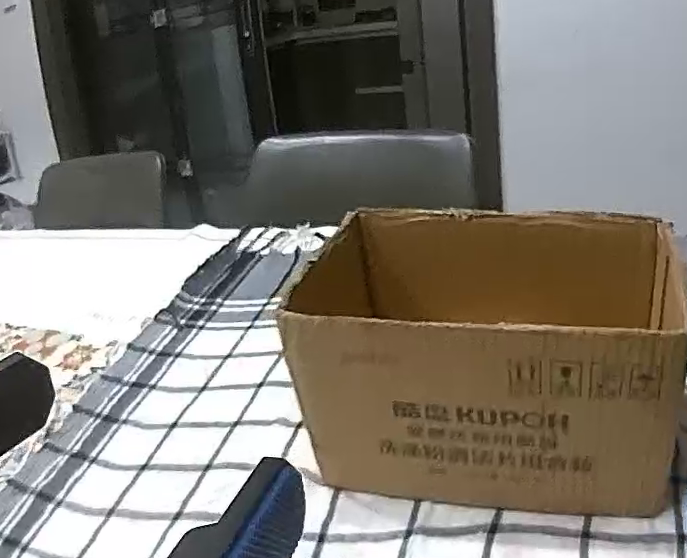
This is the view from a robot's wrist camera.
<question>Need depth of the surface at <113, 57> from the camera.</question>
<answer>195.0 cm</answer>
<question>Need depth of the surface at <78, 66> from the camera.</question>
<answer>202.1 cm</answer>
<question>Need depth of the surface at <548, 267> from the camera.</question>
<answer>43.3 cm</answer>
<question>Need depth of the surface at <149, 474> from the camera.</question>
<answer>47.6 cm</answer>
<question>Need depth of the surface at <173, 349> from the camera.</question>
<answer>64.5 cm</answer>
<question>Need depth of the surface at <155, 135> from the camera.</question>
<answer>203.6 cm</answer>
